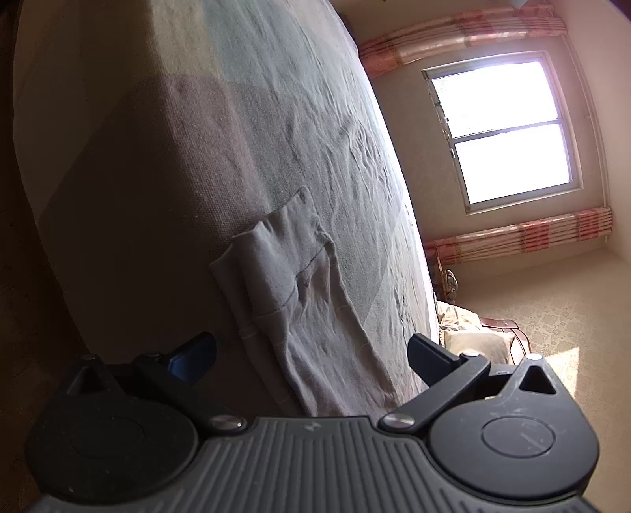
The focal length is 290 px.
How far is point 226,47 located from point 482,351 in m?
1.525

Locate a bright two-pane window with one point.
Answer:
[504, 130]

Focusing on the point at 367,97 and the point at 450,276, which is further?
the point at 450,276

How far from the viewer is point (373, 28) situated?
1916 mm

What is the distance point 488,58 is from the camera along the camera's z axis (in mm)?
1807

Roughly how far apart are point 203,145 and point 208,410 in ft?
0.399

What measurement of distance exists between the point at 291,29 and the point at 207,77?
25.3 centimetres

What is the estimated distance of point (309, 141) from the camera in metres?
0.257

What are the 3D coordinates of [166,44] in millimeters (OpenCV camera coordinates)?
(-78, -118, 109)

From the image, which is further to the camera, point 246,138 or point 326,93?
point 326,93

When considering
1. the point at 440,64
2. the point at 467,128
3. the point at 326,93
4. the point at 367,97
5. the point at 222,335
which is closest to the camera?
the point at 222,335

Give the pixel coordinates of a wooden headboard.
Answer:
(501,327)

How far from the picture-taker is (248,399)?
0.143 meters

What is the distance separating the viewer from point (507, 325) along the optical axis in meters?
1.777

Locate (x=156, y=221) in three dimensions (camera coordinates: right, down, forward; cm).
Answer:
(-6.9, -2.0, 11.7)

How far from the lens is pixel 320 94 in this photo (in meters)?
0.330

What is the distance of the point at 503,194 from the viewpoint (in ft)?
7.732

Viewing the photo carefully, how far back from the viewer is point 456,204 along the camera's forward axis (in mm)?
2468

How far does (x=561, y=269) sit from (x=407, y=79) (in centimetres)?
230.2
